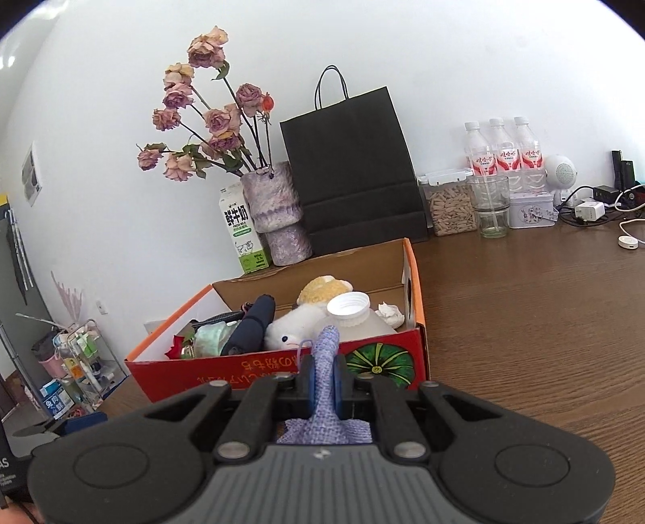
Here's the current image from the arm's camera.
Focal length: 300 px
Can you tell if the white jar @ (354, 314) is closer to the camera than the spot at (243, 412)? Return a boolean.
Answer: false
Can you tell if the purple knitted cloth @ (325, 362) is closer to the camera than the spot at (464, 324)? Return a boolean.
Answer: true
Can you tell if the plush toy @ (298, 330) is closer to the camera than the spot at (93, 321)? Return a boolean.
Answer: true
